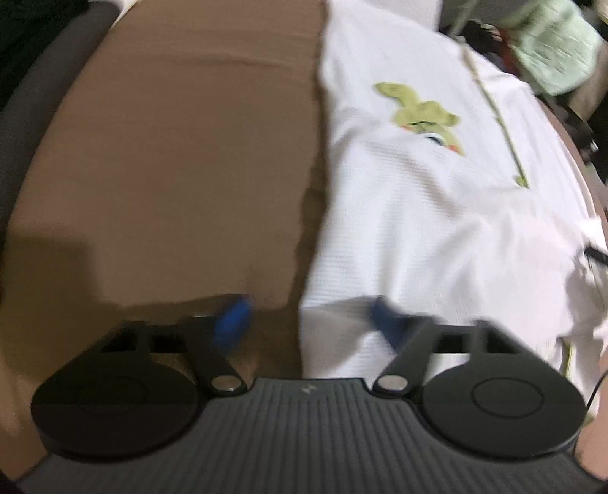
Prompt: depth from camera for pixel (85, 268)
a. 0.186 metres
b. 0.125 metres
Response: b

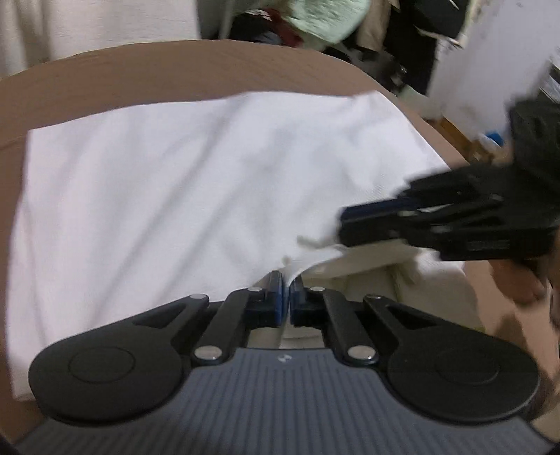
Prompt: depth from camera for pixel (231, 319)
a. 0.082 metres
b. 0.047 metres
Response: a

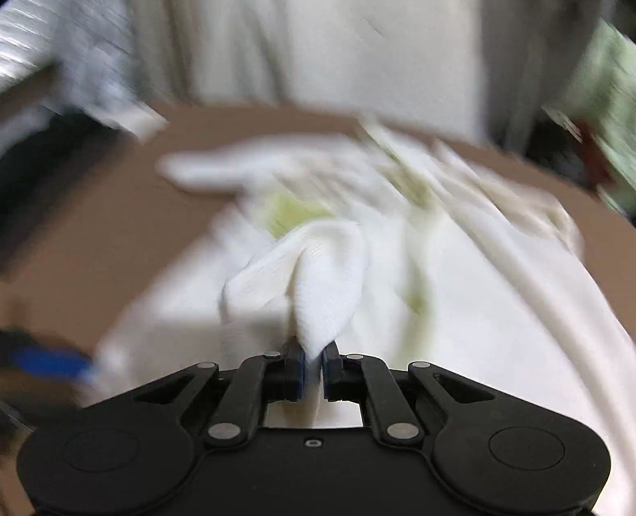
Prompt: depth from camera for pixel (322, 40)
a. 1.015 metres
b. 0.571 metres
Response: b

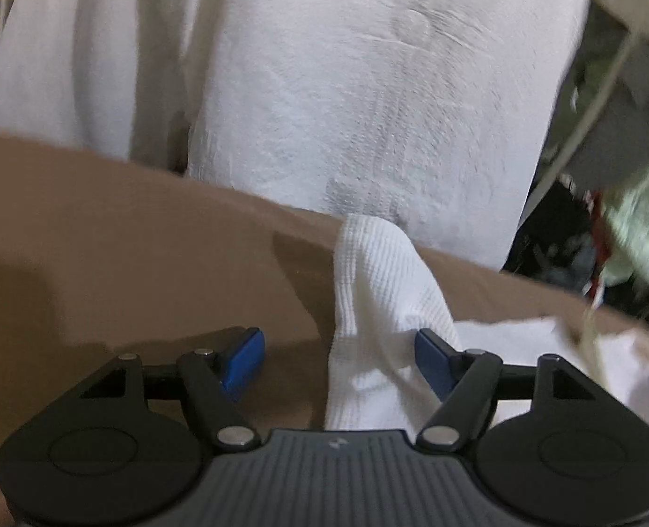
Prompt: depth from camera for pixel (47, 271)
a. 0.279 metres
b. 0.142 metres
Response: b

